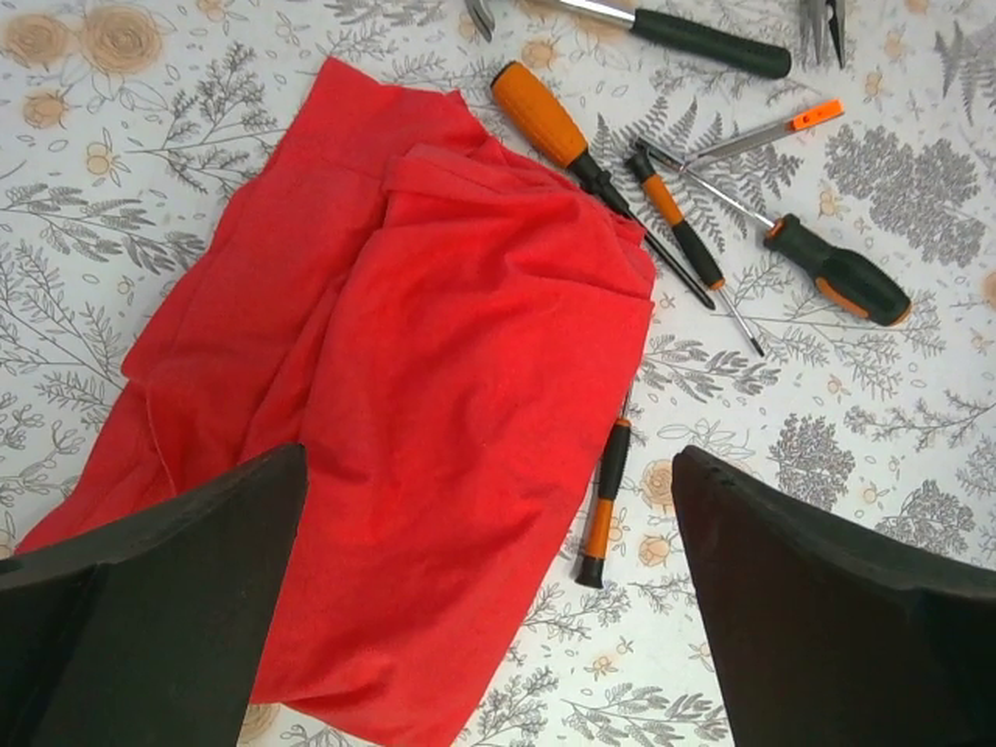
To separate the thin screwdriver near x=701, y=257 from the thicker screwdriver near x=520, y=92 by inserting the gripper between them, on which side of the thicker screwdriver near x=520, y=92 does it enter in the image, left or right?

right

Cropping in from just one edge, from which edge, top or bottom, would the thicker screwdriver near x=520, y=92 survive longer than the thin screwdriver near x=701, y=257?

bottom

